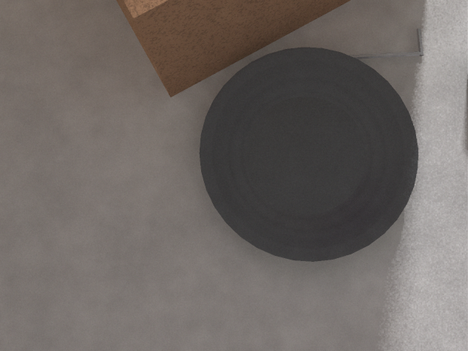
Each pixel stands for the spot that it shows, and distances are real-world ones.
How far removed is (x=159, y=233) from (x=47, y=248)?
0.11 metres

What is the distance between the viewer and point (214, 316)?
0.46 m

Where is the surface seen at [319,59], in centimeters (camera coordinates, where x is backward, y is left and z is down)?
(-47.7, -8.1, -11.0)

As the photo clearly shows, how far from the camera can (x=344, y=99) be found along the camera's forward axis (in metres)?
0.48

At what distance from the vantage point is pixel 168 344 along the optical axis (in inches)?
18.06

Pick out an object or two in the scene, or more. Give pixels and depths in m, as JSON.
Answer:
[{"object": "plate", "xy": [308, 154], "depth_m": 0.479}]

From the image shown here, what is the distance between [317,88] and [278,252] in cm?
16.3

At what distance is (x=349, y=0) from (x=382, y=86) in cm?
10.1

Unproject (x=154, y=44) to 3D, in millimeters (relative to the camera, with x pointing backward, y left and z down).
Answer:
(-373, 59, -97)

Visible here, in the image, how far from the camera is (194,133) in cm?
48.8

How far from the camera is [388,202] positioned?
0.46 m

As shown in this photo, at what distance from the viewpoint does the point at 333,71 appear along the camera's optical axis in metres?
0.48

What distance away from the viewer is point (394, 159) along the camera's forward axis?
0.47m

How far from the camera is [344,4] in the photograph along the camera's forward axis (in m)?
0.51

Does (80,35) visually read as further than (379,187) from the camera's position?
Yes

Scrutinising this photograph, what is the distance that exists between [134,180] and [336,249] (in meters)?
0.20
